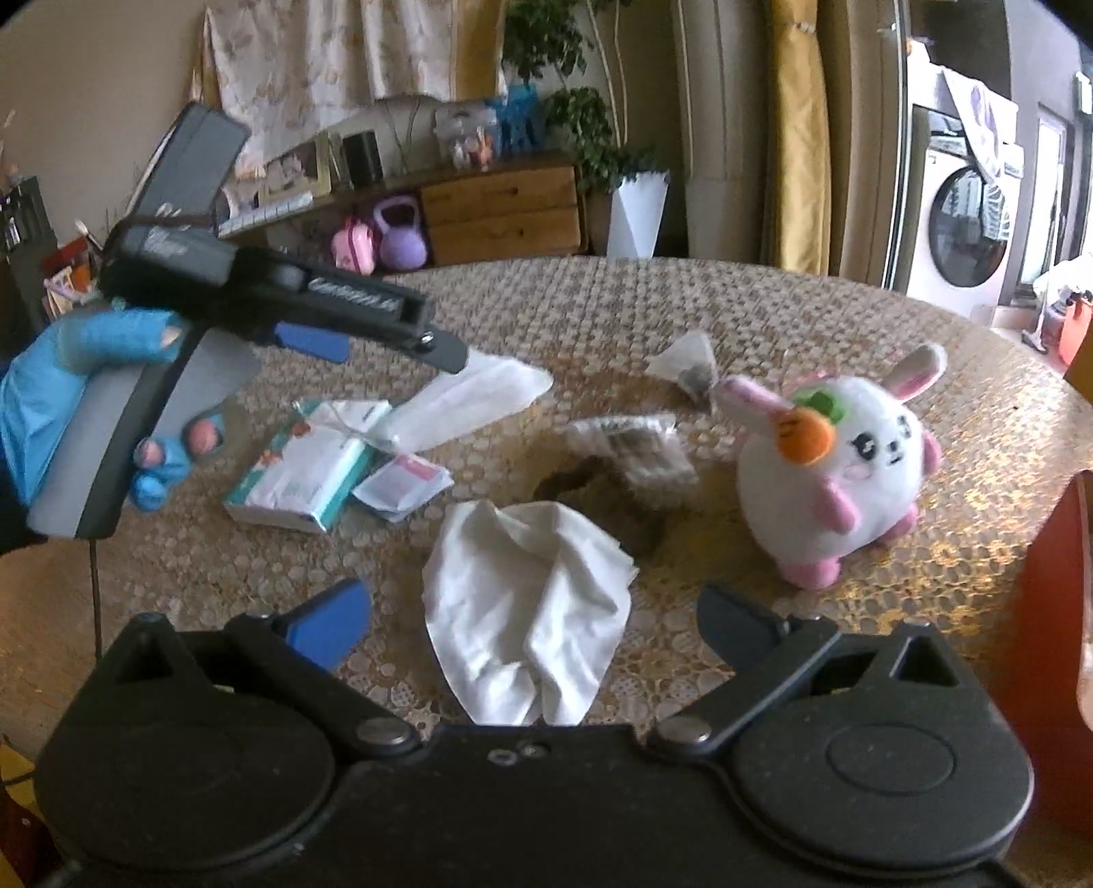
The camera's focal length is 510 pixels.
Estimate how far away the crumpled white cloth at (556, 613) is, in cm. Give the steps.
Actual size ≈ 9.5 cm
Endpoints: (424, 612), (629, 614)
Apparent size = √((629 − 424)² + (614 − 612)²) = 205 px
Depth = focal length × actual size ÷ apparent size = 510 × 9.5 ÷ 205 = 23.6 cm
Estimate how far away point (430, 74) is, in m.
1.309
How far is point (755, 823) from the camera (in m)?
0.040
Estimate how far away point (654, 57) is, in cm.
127.1
